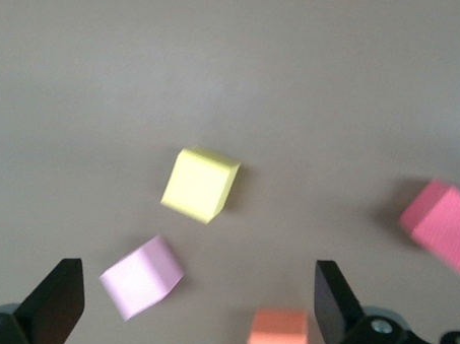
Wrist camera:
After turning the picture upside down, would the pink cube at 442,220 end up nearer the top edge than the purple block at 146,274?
no
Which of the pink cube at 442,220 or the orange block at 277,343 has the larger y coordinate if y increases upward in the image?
the pink cube
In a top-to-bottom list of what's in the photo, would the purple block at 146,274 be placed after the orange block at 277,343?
no
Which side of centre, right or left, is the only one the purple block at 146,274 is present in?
left
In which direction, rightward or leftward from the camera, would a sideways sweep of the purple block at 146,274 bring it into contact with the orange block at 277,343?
rightward
